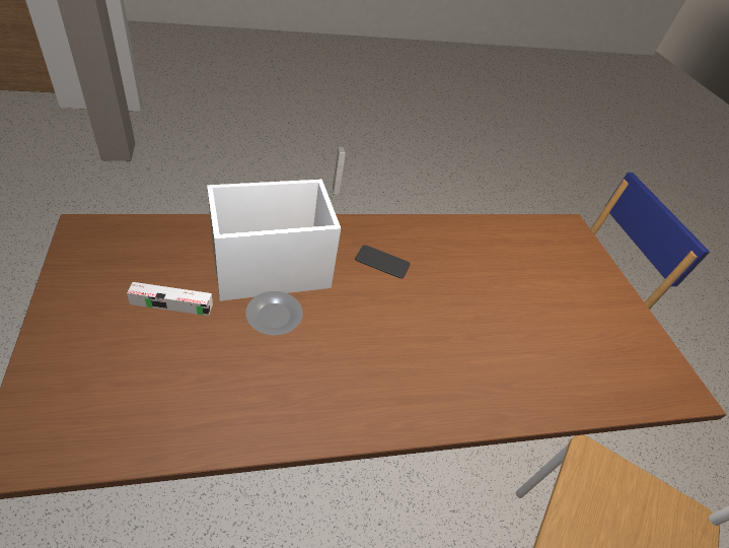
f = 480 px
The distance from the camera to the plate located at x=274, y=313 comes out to 124 cm.
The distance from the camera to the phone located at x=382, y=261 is 143 cm.
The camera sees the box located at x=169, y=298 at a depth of 117 cm.
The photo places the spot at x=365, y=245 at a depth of 147 cm.
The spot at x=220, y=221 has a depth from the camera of 129 cm.
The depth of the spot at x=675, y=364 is 135 cm.
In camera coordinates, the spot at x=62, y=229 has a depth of 132 cm.
